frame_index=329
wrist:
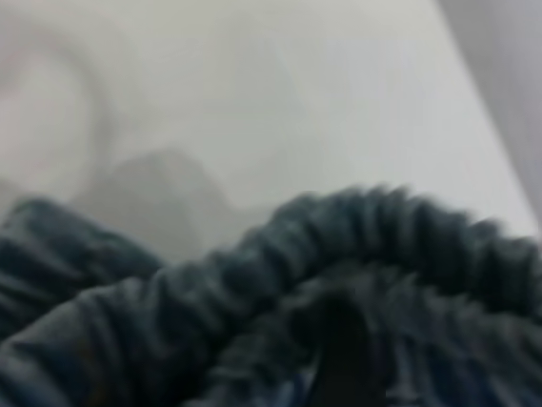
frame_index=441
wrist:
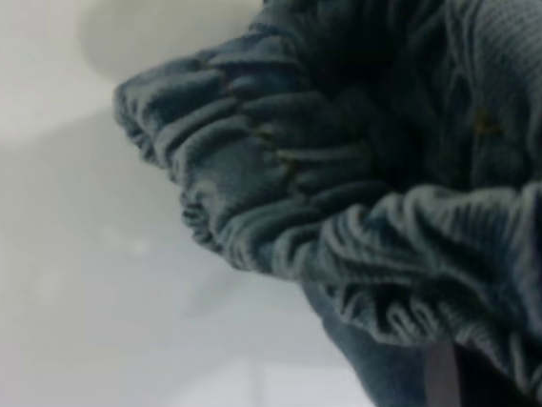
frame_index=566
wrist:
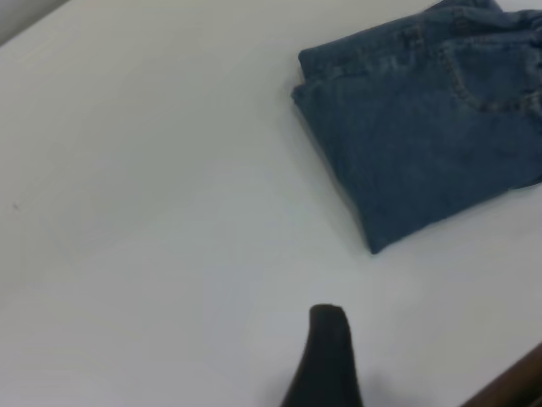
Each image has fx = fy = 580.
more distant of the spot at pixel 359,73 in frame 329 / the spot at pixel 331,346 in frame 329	the spot at pixel 359,73 in frame 329
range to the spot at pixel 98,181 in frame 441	247 mm
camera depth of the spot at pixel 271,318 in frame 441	265 mm
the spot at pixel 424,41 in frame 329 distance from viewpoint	266 mm
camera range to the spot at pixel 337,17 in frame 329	232 mm
